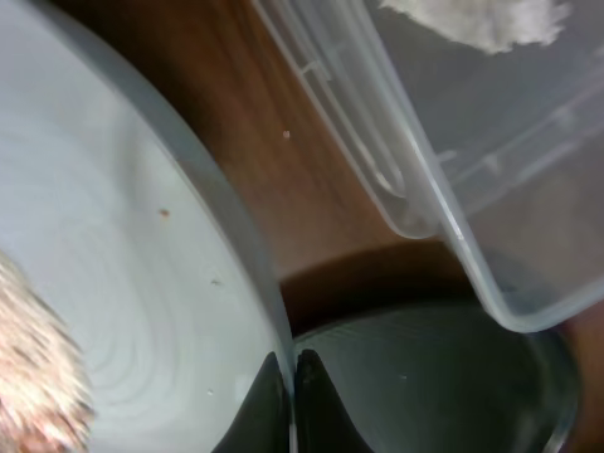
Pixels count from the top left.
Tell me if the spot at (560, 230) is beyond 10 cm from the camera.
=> Yes
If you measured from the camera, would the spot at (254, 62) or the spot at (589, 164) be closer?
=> The spot at (254, 62)
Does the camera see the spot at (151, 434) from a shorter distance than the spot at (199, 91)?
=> Yes
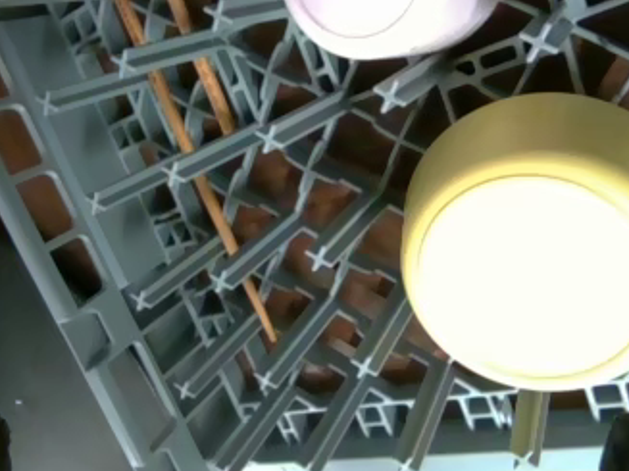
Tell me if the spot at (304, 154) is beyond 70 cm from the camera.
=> No
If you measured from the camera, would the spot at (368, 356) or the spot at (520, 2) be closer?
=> The spot at (520, 2)
